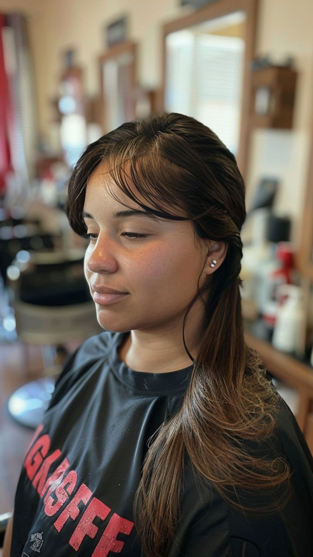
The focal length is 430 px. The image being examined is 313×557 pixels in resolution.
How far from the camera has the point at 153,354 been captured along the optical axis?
0.79 m

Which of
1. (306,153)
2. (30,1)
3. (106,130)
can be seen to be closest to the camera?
(306,153)

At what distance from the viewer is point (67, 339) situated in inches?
78.8

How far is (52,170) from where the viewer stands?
4.27 m

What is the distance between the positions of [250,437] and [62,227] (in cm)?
336

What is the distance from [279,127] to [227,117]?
0.45 meters

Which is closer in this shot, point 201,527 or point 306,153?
point 201,527

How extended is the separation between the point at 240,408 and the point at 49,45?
15.9ft

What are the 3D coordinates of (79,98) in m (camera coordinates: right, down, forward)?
(-0.65, -1.52, 3.65)

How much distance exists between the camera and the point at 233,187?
694 mm

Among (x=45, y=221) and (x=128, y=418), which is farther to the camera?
(x=45, y=221)

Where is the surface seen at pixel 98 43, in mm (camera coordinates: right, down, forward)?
(-459, -1846, 3387)

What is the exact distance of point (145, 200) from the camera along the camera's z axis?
638 mm

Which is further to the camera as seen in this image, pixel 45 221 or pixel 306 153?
pixel 45 221

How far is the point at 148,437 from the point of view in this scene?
728mm

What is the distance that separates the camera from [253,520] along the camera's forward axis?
58cm

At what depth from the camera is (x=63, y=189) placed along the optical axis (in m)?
3.80

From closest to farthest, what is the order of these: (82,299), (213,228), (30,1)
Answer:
(213,228) < (82,299) < (30,1)

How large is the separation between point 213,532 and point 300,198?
1312 mm

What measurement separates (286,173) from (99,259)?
4.08 feet

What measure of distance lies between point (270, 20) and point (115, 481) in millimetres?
1707

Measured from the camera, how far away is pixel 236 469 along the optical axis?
60 cm

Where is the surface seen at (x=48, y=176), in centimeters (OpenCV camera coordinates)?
(-106, -100, 425)
